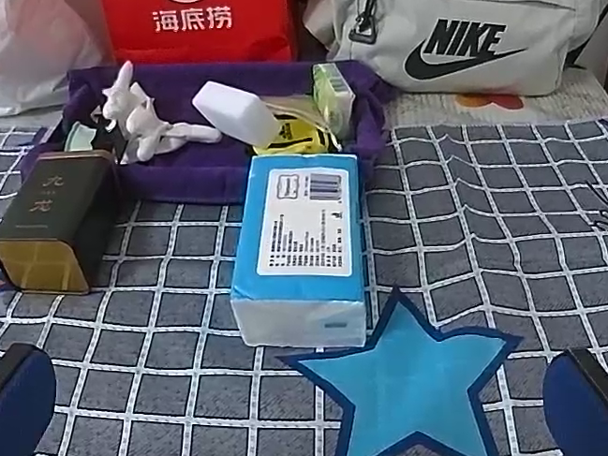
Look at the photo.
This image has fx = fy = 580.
Give me the width of the blue tissue pack, please.
(A) 2.3in
(B) 3.5in
=> (B)
